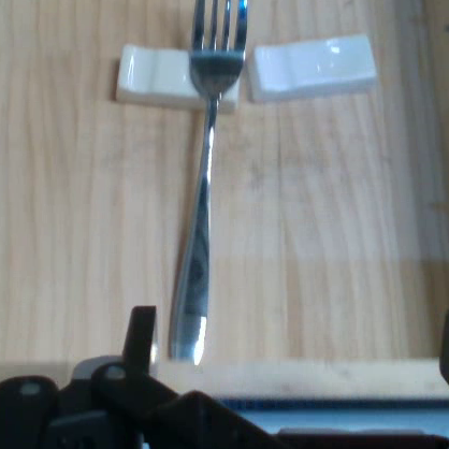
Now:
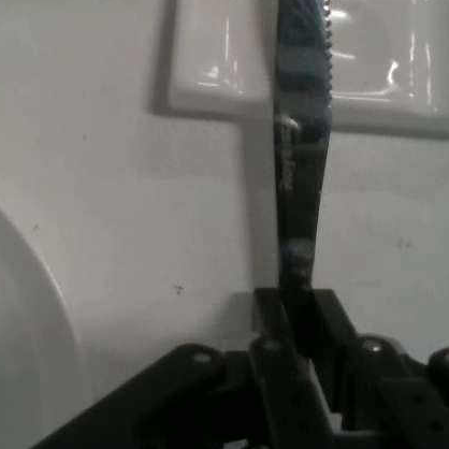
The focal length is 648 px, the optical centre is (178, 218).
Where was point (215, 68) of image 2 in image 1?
out of view
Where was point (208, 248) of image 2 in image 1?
out of view
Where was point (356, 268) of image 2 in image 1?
out of view
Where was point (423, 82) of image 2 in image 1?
out of view
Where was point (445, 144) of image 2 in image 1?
out of view
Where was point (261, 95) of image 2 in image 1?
out of view
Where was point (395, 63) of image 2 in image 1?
out of view
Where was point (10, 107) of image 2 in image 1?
out of view
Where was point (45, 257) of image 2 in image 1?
out of view
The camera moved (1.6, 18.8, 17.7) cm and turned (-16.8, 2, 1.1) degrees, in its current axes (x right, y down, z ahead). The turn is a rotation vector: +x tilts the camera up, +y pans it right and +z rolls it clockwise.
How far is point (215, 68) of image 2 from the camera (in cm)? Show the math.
In image 1: out of view, so can't triangulate
Depth ≈ 19.5 cm
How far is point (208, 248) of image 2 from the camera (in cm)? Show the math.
In image 1: out of view, so can't triangulate
Depth ≈ 20.6 cm
